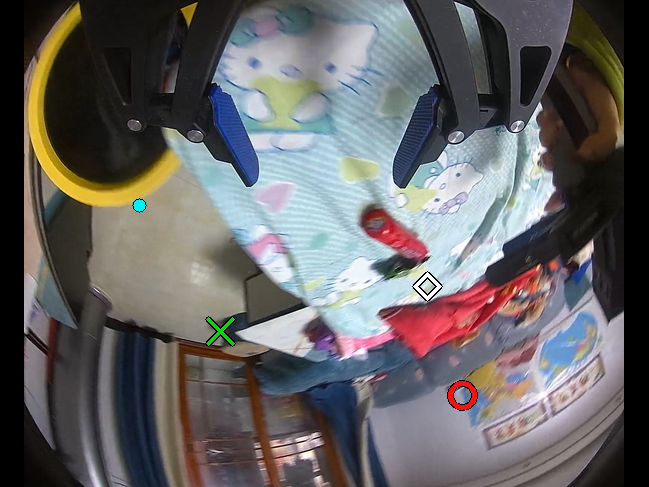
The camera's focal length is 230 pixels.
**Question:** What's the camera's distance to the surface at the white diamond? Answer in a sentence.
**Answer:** Its depth is about 41.2 centimetres.

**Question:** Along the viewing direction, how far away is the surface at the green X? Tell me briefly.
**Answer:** Maybe 160.5 centimetres.

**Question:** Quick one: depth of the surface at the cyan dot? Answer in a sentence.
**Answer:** It's about 68.9 centimetres away.

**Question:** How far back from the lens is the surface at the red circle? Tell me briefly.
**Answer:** Somewhere near 198.8 centimetres.

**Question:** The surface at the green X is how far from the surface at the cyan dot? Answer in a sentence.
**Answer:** My estimate is 126.8 centimetres.

